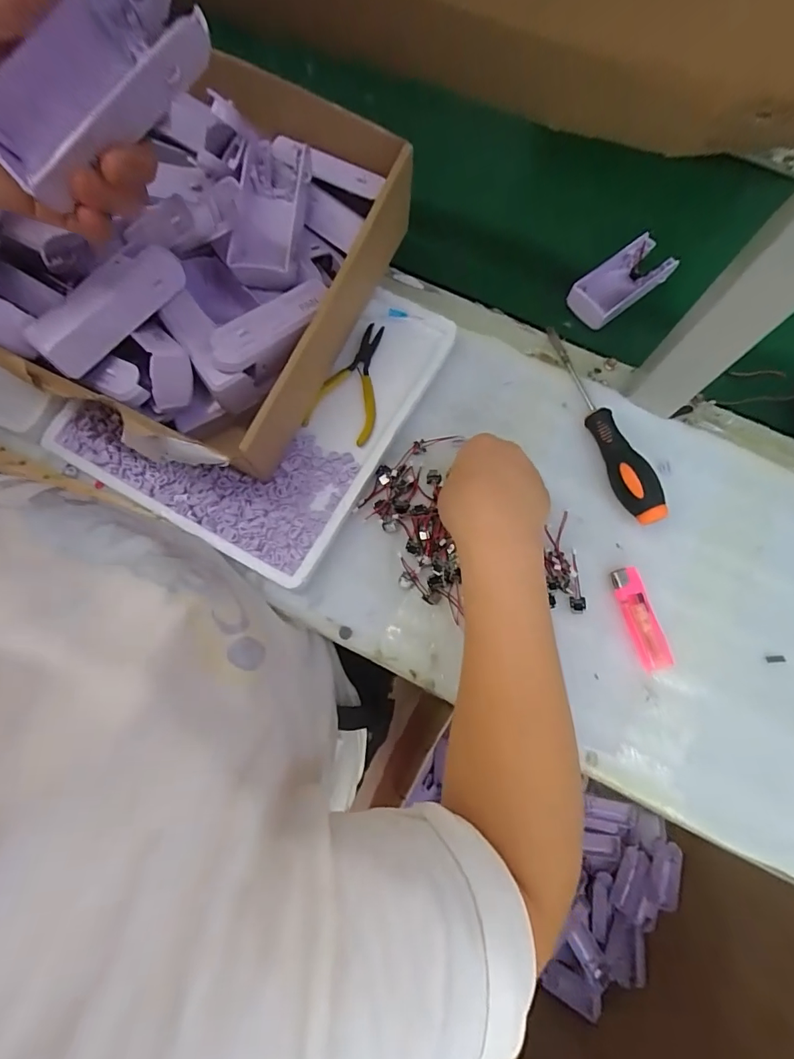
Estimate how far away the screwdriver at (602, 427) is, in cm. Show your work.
Edges: (546, 332), (667, 515)
True span across the line of sight ≈ 19.0 cm
Apparent span = sqrt((667 - 546)^2 + (515 - 332)^2) = 219 px
Focal length ≈ 470 px
Distance from the camera = focal length * true span / apparent span = 470 * 19.0 / 219 = 40.8 cm
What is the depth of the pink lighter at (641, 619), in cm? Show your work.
Edges: (619, 568), (660, 671)
True span across the line of sight ≈ 8.8 cm
Apparent span = sqrt((660 - 619)^2 + (671 - 568)^2) = 111 px
Distance from the camera = focal length * true span / apparent span = 470 * 8.8 / 111 = 37.3 cm
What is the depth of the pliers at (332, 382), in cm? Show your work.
Edges: (373, 323), (361, 447)
True span across the line of sight ≈ 10.9 cm
Apparent span = sqrt((373 - 361)^2 + (447 - 323)^2) = 125 px
Distance from the camera = focal length * true span / apparent span = 470 * 10.9 / 125 = 41.0 cm
